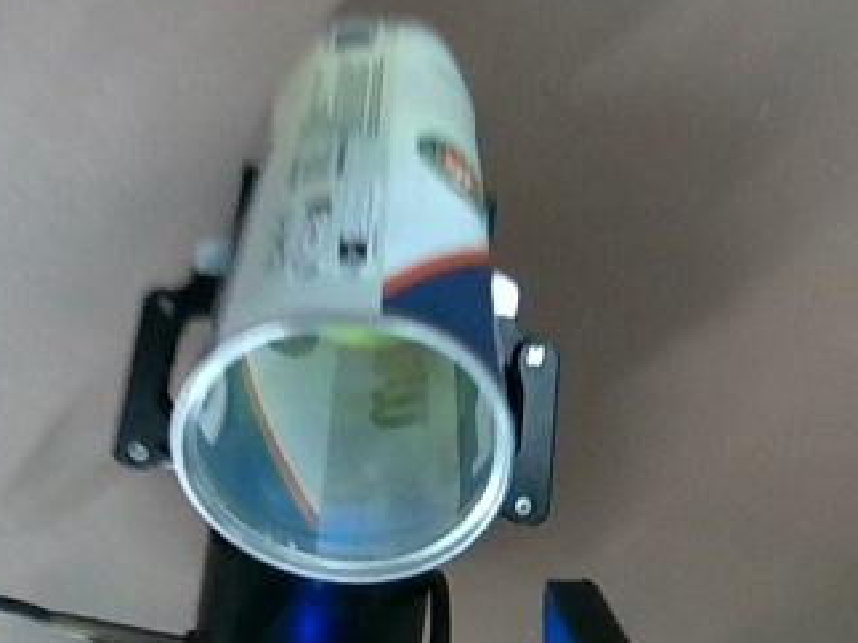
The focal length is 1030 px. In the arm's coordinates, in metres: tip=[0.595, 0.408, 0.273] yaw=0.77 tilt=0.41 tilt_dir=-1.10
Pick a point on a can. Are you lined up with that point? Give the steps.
Can: at (373, 314)
Where the gripper would land: (364, 40)
Error right in the image ~ 0.017 m
Error up in the image ~ 0.015 m, ignoring height (the point only appears below the landing spot because of the viewpoint)
Image right, in the arm's axes = (cos(yaw), sin(yaw)) = (cos(0.77), sin(0.77)) = (0.718, 0.696)
Image up, in the arm's axes = (-sin(yaw), cos(yaw)) = (-0.696, 0.718)
Move = error right * image right + error up * image up = 0.017 * (0.718, 0.696) + 0.015 * (-0.696, 0.718) = (0.002, 0.023) m
New position = tip + move = (0.595, 0.408) + (0.002, 0.023) = (0.597, 0.431) m
Distance to move = sqrt(0.002**2 + 0.023**2) = 0.023 m
Lined up (within 0.02 m)? 0.023 >= 0.02, so no
